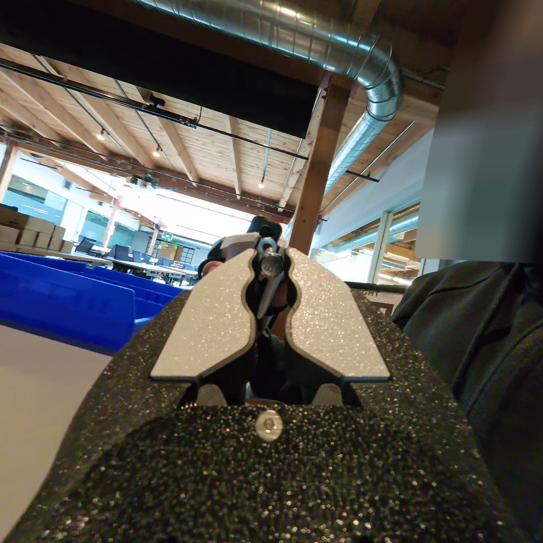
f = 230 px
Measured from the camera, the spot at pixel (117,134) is 4.62 metres away.
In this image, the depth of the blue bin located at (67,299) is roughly 0.37 metres.
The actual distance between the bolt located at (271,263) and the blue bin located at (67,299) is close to 0.42 metres.
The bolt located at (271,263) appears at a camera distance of 0.13 metres.
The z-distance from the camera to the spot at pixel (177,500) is 0.04 metres.
